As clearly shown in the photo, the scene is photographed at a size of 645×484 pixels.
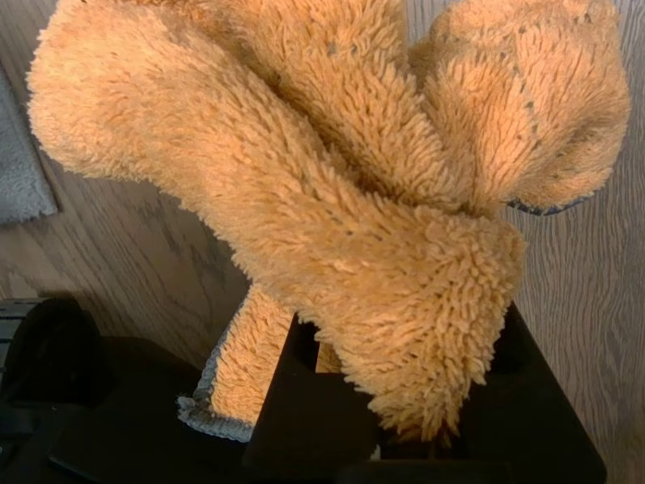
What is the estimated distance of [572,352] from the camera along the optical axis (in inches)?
20.71

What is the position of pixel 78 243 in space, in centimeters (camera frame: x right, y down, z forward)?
(-23.2, 0.0, 50.4)

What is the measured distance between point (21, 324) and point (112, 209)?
0.122 m

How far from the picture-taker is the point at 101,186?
0.475 m

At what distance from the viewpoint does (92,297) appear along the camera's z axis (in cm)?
53.3

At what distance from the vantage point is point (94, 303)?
53.6 centimetres

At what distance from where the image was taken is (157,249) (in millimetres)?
500

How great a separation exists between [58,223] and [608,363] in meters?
0.563

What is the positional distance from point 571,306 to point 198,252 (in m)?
0.366

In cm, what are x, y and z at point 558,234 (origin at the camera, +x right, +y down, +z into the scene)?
(21.4, -0.8, 46.5)

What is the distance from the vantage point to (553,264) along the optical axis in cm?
47.9

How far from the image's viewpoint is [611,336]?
513 mm

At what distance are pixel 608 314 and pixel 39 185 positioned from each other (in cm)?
54.5

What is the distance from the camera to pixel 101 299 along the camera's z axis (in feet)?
1.748

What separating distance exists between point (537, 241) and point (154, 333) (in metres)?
0.391

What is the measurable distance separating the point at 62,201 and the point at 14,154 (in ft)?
0.181

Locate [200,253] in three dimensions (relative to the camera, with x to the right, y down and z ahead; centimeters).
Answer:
(-11.6, 1.0, 49.9)

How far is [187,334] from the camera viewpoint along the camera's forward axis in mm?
545
